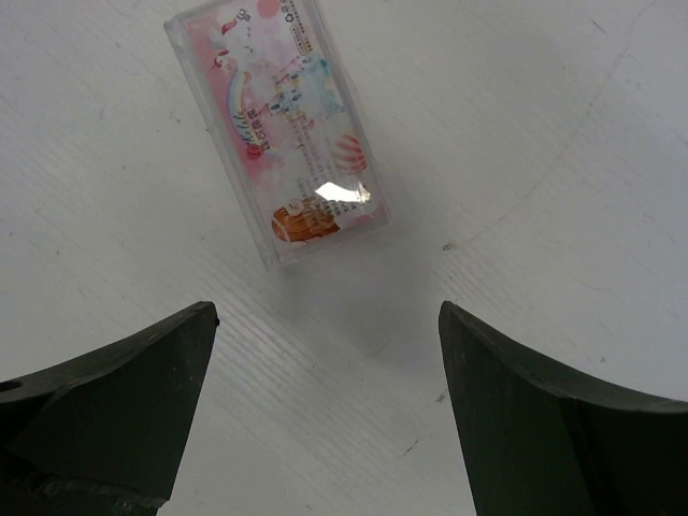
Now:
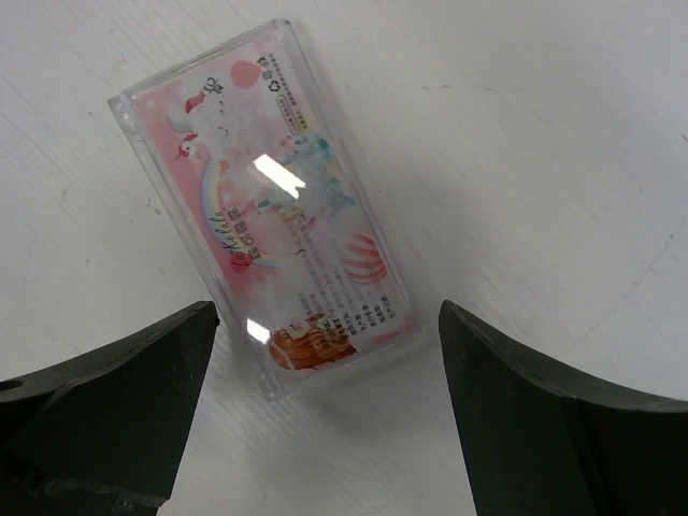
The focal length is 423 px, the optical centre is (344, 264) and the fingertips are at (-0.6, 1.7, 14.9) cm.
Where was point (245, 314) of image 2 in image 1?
[255, 195]
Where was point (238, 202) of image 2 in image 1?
[255, 105]
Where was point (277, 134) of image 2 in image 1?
[289, 54]
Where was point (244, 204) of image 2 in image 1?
[260, 107]
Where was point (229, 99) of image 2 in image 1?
[255, 26]
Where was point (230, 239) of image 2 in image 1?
[248, 133]
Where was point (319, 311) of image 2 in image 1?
[312, 194]
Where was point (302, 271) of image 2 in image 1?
[301, 161]
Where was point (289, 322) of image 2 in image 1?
[288, 202]
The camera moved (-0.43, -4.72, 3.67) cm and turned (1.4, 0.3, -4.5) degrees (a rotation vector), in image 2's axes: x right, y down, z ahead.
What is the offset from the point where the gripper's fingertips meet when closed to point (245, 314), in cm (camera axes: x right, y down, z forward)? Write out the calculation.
Match in image 1: (255, 195)
Lens distortion: small
Without the rotation = (255, 195) rotated by (-1.4, -0.3, 4.5) degrees = (258, 199)
Disparity in y = 199 - 314 = -115 px
Pixels from centre = 199 - 264 = -65 px
Depth = (focal length * move down - pixels from centre * move ahead) / disparity = (423 * (-4.72) - (-65) * 3.67) / (-115) = (-1996.56 - (-238.55)) / (-115) = -1758.01 / (-115) = 15.3 cm
Right of the camera = (x - centre x) * depth / focal length = (245 - 344) * 15.3 / 423 = -3.6 cm
Down from the camera = (y - centre y) * depth / focal length = (314 - 264) * 15.3 / 423 = 1.8 cm
Offset = (right, down, depth) - fingertips = (-3.6, 1.8, 15.3) - (-0.6, 1.7, 14.9) = (-3.0, 0.1, 0.4) cm
Between the fingers? maybe
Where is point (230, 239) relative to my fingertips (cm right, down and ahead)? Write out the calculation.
Match in image 1: (248, 133)
Lens distortion: small
Without the rotation = (248, 133) rotated by (-1.4, -0.3, 4.5) degrees = (257, 137)
Disparity in y = 137 - 239 = -102 px
Pixels from centre = 137 - 264 = -127 px
Depth = (focal length * move down - pixels from centre * move ahead) / disparity = (423 * (-4.72) - (-127) * 3.67) / (-102) = (-1996.56 - (-466.09)) / (-102) = -1530.47 / (-102) = 15.0 cm
Right of the camera = (x - centre x) * depth / focal length = (230 - 344) * 15.0 / 423 = -4.0 cm
Down from the camera = (y - centre y) * depth / focal length = (239 - 264) * 15.0 / 423 = -0.9 cm
Offset = (right, down, depth) - fingertips = (-4.0, -0.9, 15.0) - (-0.6, 1.7, 14.9) = (-3.4, -2.6, 0.1) cm
Between the fingers? no
